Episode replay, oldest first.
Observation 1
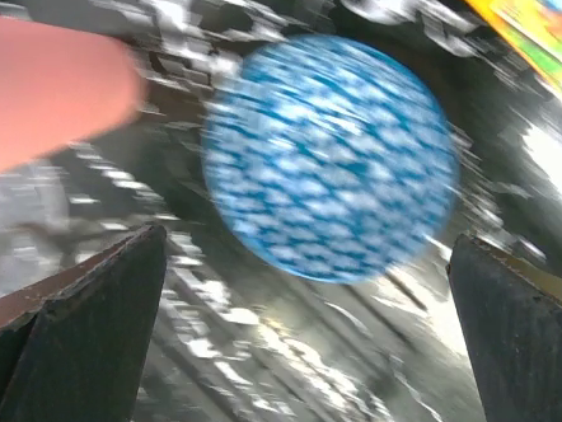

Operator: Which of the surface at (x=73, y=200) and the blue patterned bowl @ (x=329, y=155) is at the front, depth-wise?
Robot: The blue patterned bowl @ (x=329, y=155)
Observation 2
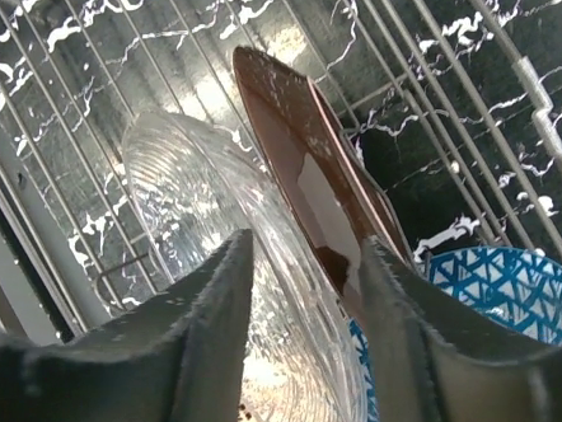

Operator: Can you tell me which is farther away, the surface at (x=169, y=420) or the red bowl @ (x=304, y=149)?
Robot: The red bowl @ (x=304, y=149)
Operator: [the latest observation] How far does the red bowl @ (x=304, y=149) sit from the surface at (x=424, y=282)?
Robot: Approx. 8.0 centimeters
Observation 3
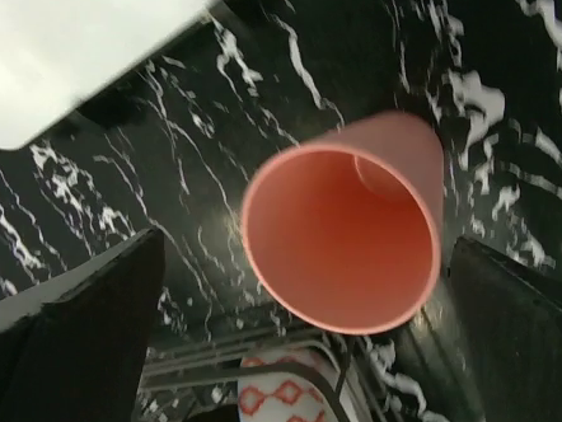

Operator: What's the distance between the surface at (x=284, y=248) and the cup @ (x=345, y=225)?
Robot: Approx. 5.3 centimeters
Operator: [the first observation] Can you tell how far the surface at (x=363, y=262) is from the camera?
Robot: Approx. 25.1 centimeters
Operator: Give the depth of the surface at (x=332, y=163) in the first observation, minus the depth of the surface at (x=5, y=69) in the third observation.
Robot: -8.0 centimeters
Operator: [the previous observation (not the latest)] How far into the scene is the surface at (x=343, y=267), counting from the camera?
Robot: Approx. 15.8 centimeters
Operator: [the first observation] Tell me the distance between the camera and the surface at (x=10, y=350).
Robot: Approx. 7.8 centimeters
